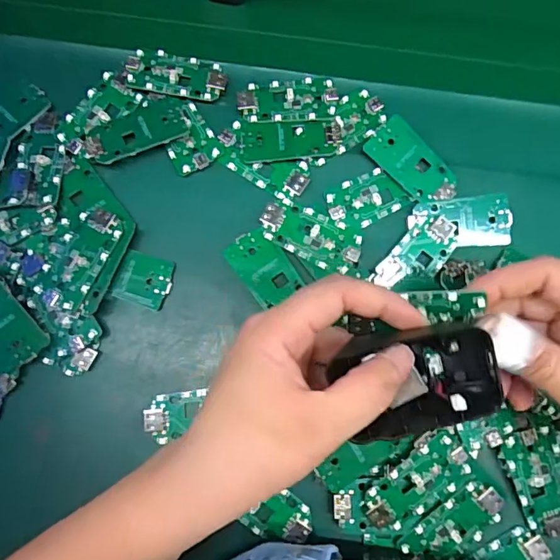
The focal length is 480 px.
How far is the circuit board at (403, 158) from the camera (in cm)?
30.8
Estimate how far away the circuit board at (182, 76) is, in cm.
31.5
